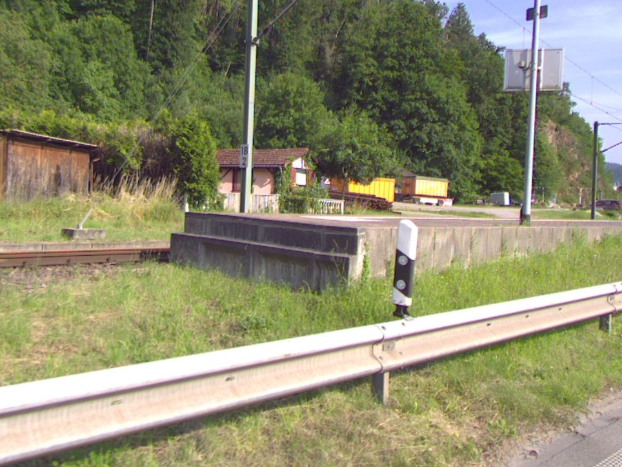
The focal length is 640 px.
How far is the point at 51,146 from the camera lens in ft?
72.1

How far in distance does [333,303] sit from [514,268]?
3.41 m

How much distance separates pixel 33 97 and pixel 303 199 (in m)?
44.5

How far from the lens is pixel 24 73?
206 feet

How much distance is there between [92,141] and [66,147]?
89.1 inches

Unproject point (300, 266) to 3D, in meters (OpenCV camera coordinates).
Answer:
(-0.14, 0.37, 7.48)

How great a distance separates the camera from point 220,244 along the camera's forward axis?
827 centimetres

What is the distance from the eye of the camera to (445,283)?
7504mm

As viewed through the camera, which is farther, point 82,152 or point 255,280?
point 82,152

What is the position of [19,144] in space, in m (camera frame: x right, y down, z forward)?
(-9.83, -2.87, 20.50)

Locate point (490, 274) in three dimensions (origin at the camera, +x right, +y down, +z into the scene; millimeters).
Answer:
(2141, 474, 8110)

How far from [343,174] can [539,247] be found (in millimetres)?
24049

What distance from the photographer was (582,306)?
6501mm

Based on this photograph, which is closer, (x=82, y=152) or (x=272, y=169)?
(x=82, y=152)

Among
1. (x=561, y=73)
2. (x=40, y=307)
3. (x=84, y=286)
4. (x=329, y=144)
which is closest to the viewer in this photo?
(x=40, y=307)

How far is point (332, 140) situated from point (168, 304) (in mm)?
27311

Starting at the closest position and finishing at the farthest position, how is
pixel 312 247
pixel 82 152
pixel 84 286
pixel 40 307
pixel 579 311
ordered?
pixel 40 307, pixel 579 311, pixel 84 286, pixel 312 247, pixel 82 152

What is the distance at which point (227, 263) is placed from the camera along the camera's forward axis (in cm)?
825

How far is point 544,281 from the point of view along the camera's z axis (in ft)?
28.2

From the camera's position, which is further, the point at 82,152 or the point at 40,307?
the point at 82,152

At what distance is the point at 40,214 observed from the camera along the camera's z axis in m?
15.2

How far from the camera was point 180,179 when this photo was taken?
2478 centimetres

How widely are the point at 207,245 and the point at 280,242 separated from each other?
1.21 m
